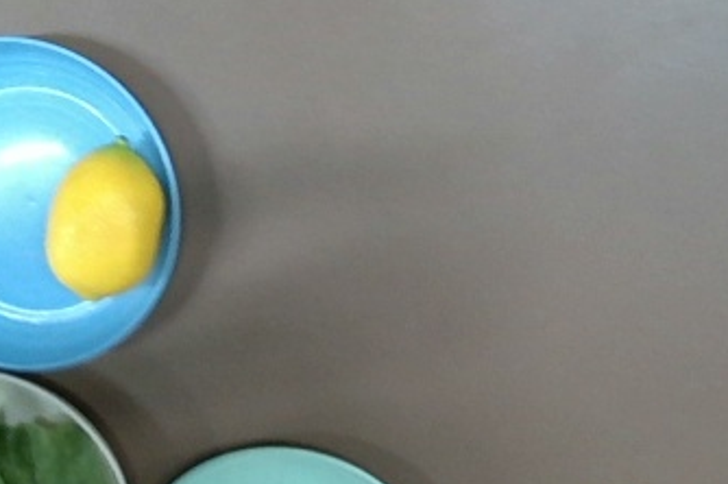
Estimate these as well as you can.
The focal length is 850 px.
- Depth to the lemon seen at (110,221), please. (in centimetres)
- 45 cm or so.
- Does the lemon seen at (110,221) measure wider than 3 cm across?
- Yep.
